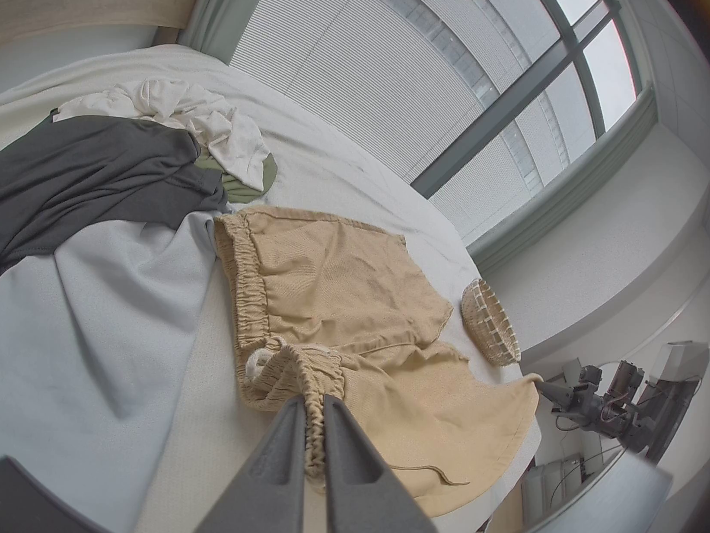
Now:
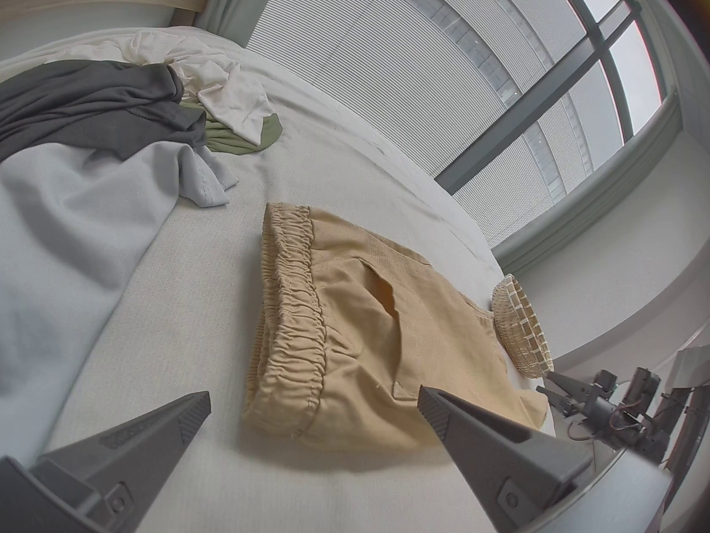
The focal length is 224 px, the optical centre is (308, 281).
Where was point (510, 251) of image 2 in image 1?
[486, 247]
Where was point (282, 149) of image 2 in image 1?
[279, 189]
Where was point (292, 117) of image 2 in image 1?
[283, 150]
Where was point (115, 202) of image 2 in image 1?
[177, 267]
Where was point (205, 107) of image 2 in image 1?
[216, 160]
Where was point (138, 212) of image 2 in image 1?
[194, 271]
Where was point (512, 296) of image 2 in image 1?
[478, 298]
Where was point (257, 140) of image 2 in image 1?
[260, 186]
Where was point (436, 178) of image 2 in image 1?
[414, 182]
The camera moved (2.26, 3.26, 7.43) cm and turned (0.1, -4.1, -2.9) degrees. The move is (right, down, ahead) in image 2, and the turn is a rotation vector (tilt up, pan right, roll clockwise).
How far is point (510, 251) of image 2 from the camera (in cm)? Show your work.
Match in image 1: (486, 247)
Lens distortion: too large to triangulate
Estimated depth ≈ 129.5 cm
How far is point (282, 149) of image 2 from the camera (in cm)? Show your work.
Match in image 1: (279, 189)
Lens distortion: too large to triangulate
Estimated depth ≈ 29.0 cm
